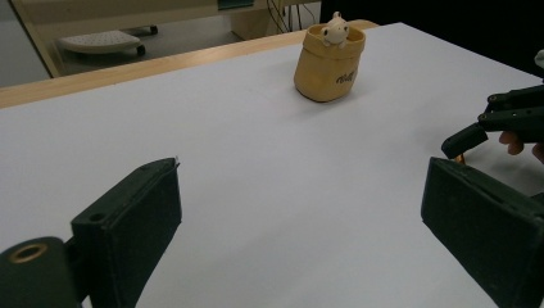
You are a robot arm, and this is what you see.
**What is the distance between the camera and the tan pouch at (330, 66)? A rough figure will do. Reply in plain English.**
It's about 33 cm away.

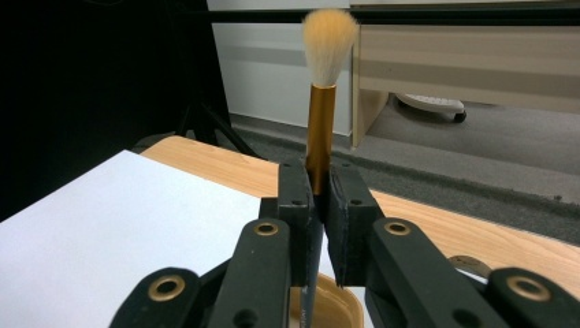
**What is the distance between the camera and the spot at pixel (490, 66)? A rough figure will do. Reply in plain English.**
It's about 110 cm away.

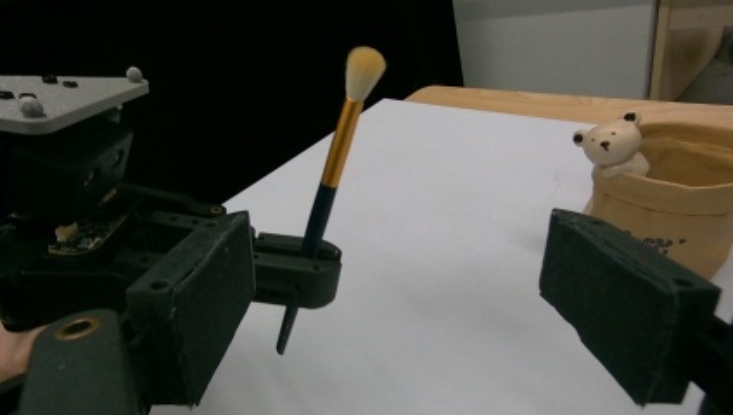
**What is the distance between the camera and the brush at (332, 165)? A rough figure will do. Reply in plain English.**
It's about 15 cm away.

